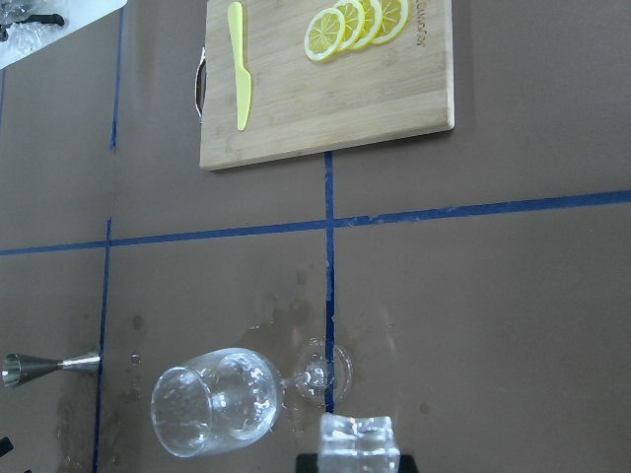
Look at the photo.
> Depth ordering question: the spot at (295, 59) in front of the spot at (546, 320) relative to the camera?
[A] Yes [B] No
B
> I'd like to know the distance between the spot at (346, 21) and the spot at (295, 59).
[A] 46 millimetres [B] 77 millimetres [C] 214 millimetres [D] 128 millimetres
B
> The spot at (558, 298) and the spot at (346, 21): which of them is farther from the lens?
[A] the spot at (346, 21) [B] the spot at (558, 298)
A
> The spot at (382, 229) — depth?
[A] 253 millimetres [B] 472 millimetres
B
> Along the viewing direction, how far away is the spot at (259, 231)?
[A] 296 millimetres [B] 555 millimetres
B
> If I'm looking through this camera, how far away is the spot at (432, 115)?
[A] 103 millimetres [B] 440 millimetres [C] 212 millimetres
B
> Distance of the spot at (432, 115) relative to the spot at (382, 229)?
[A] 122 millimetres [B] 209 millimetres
A
